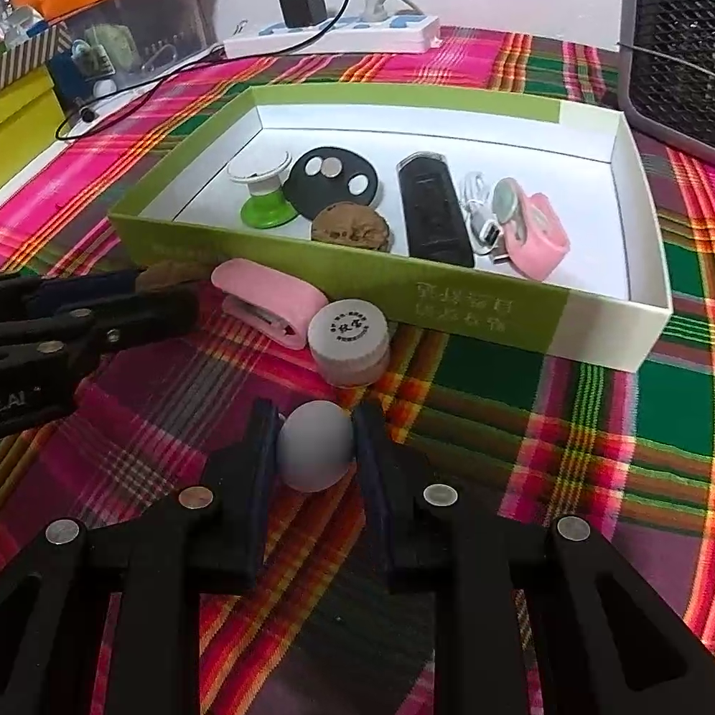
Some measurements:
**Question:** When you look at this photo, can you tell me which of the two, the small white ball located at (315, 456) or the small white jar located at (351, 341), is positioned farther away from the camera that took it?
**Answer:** The small white jar.

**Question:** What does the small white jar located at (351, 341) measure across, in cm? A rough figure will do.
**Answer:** About 3 cm.

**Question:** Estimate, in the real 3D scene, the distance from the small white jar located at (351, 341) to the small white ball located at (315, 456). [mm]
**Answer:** About 46 mm.

